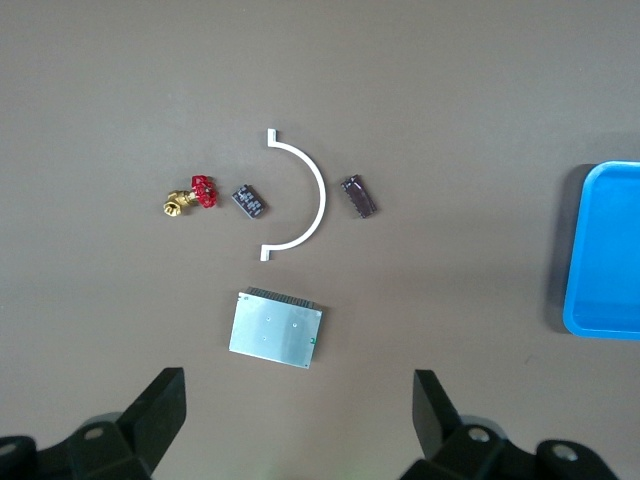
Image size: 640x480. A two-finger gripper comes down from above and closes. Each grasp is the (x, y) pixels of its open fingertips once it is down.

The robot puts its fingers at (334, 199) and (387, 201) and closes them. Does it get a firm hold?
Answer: Yes

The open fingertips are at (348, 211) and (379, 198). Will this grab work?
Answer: Yes

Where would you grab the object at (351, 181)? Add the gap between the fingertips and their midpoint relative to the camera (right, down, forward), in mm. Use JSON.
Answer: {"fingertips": [[345, 204], [372, 188]], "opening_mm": 47, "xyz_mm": [54, -72, 589]}

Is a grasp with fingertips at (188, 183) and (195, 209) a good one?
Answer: Yes

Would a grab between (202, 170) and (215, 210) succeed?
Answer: Yes

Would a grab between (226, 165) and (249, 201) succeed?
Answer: No

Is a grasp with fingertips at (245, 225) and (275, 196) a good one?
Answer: Yes

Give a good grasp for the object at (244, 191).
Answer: [[239, 211], [262, 190]]

